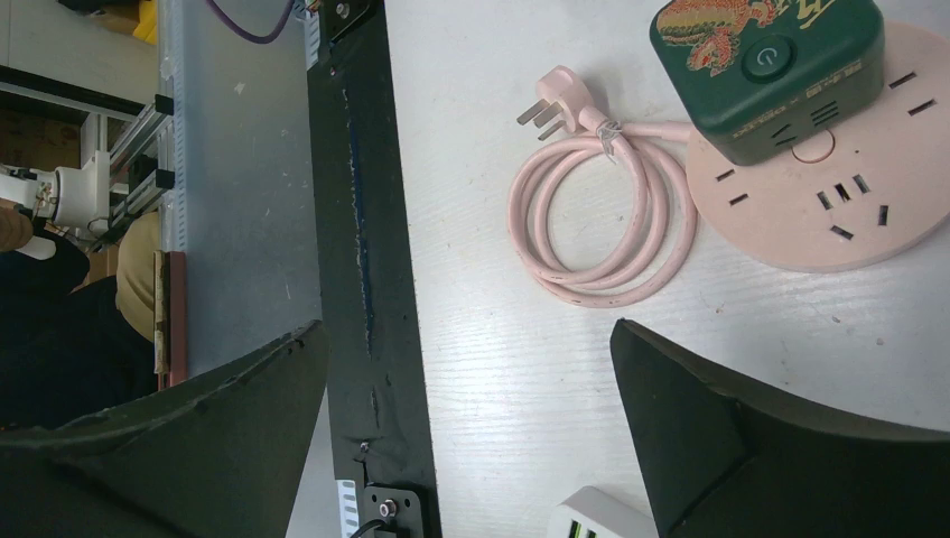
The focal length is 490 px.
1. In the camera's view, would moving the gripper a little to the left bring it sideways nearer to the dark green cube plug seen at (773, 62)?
no
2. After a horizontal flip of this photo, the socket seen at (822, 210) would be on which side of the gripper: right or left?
left
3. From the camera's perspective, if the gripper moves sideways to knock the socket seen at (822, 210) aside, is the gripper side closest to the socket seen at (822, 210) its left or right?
right
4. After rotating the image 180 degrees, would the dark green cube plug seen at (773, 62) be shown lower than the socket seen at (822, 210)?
yes
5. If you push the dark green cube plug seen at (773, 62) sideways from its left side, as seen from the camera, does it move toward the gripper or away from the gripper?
away from the gripper
